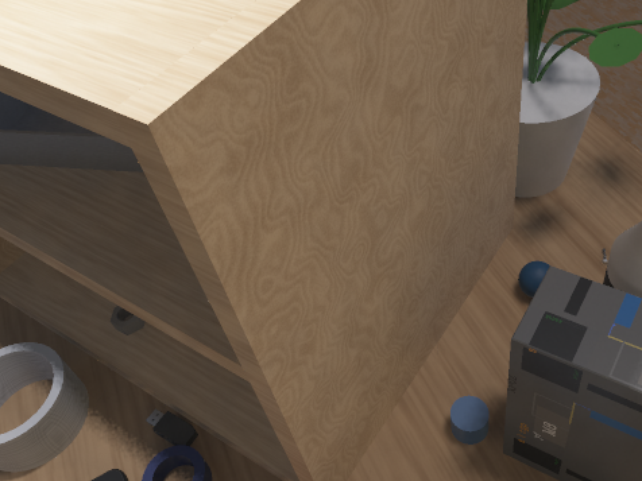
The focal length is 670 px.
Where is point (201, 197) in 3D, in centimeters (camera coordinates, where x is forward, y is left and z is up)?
(26.5, 4.6, 1.7)

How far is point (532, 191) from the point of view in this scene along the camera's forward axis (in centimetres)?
65.9

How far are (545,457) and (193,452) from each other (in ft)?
0.866

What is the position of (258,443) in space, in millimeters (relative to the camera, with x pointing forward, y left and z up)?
(527, 47, -157)

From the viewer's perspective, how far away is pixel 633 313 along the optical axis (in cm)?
37.9

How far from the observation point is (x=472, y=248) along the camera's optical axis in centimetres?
56.3

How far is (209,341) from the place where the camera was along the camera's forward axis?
15.08 inches

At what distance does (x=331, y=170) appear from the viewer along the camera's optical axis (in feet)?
1.095

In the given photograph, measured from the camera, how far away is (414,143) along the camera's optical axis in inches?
15.73

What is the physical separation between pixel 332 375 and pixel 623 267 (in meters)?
0.211

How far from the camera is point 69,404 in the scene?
56.8 centimetres

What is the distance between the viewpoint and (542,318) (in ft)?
1.274

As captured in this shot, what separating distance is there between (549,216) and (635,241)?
21.1 centimetres

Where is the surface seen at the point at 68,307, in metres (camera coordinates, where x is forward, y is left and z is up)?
(0.653, 0.234, -0.063)

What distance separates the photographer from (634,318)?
1.237ft
